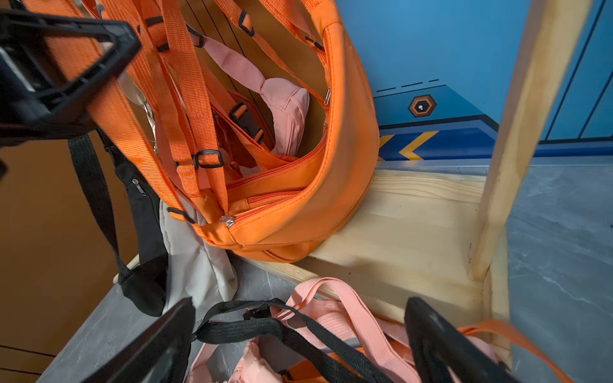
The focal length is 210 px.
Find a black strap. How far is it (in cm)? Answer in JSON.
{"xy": [215, 333], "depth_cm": 30.3}
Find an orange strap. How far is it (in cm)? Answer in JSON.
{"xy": [492, 326], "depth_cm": 21.3}
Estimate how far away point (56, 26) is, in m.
0.144
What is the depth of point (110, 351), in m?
0.461
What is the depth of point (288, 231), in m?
0.285
